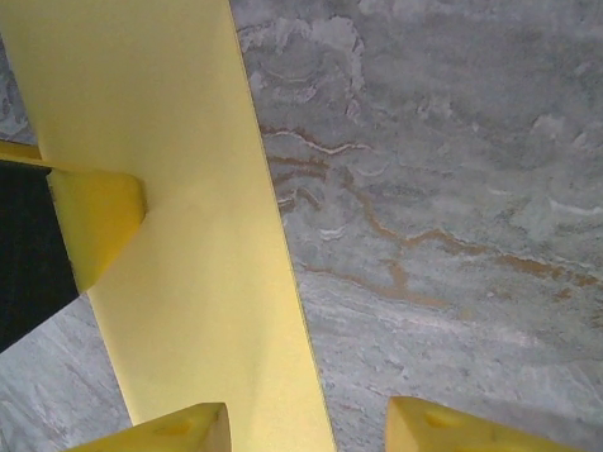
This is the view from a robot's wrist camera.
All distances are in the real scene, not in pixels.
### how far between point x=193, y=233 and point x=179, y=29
6.4 cm

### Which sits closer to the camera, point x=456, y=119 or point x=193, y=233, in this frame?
point x=456, y=119

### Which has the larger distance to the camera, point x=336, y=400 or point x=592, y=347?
point x=336, y=400

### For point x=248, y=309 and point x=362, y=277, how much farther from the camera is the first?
3.2 cm

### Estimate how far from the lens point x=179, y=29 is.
14.5 cm

